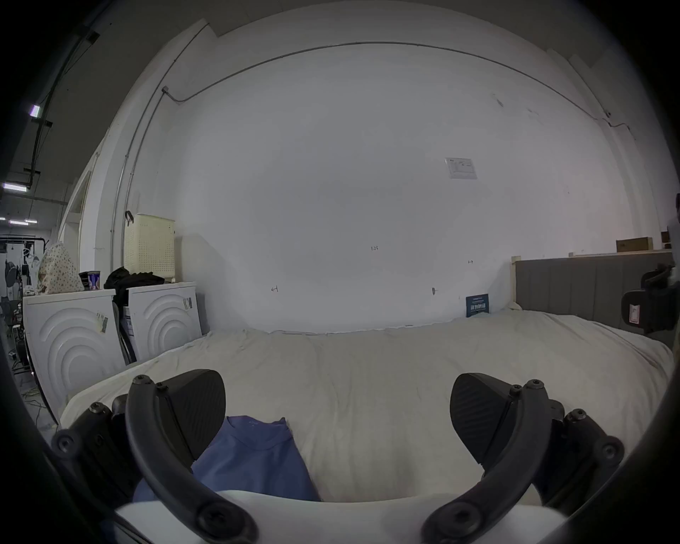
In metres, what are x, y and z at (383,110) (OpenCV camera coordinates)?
(0.314, -1.180, 1.134)

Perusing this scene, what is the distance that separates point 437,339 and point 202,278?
5.218 ft

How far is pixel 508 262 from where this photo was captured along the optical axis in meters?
1.06

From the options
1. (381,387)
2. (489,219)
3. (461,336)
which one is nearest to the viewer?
(381,387)

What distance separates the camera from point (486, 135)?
104.8 centimetres

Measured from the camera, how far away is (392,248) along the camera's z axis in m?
1.16

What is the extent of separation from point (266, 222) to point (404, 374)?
3.822 ft

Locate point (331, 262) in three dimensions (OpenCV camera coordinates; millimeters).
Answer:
(-55, -65, 1197)

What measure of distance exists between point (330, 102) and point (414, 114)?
0.64 metres

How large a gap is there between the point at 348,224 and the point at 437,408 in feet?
3.40

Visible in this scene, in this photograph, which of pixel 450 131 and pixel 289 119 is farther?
pixel 289 119

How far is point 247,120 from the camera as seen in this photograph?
124.6 centimetres

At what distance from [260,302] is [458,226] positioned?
136.5 centimetres

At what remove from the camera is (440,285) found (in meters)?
1.13

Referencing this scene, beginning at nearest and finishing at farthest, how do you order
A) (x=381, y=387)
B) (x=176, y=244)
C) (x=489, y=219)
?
(x=381, y=387), (x=489, y=219), (x=176, y=244)

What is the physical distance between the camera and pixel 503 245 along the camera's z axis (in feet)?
3.50

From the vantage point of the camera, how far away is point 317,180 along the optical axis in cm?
119.8

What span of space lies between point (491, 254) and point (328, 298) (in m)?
1.10

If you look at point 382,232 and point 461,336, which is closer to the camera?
point 461,336

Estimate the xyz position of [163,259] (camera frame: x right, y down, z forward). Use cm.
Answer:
(-129.1, -9.8, 110.0)

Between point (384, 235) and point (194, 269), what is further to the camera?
point (194, 269)

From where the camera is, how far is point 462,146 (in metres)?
1.08

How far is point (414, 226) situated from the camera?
1.14m
